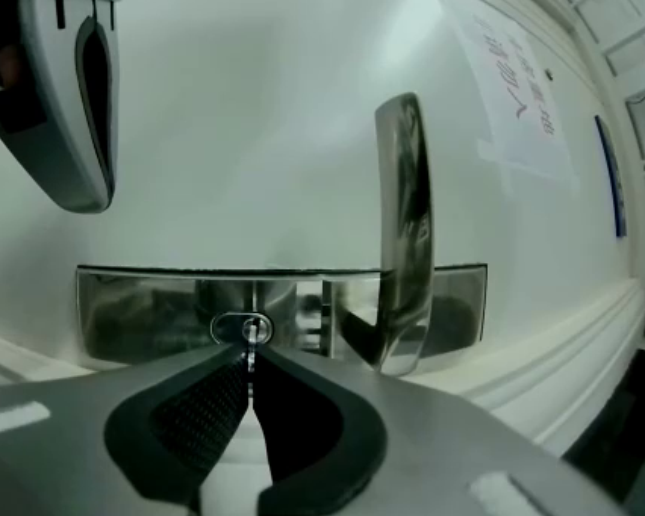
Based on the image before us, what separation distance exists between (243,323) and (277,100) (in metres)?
0.159

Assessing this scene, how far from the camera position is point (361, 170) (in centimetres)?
16.4

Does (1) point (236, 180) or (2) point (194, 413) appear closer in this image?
(2) point (194, 413)

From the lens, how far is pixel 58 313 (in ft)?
0.325

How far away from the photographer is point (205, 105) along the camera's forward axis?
0.129 meters

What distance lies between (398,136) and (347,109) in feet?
0.281

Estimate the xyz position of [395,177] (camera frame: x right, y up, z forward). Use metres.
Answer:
(0.035, 0.036, 0.104)

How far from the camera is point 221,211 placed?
0.137 meters

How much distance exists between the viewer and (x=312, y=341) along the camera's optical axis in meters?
0.142

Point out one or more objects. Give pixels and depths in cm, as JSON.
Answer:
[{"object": "keyhole", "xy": [253, 329], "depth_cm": 13.2}]

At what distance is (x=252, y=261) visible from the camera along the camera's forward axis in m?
0.143

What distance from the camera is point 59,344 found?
3.89 inches

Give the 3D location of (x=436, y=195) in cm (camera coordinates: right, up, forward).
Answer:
(9.6, 4.9, 18.4)

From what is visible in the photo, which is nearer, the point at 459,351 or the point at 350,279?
the point at 350,279

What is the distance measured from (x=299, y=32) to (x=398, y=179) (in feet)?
0.567

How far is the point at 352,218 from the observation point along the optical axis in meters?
0.163

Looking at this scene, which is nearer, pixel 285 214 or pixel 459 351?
pixel 285 214

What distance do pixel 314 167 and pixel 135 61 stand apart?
0.182 m
